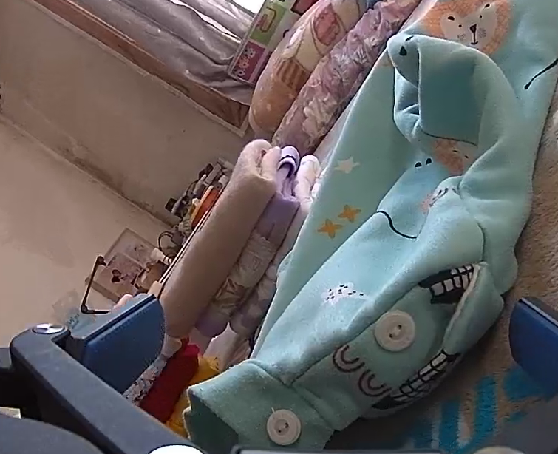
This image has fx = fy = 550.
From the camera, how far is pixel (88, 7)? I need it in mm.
Its depth is about 2011 mm.

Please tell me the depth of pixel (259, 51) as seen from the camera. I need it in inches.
It's about 76.5 in away.

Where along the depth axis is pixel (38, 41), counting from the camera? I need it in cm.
Looks like 234.8 cm.

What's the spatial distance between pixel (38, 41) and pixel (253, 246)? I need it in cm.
It comes to 221.1 cm.

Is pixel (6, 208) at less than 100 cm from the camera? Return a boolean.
false

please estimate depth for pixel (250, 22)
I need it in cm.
190.9 cm.

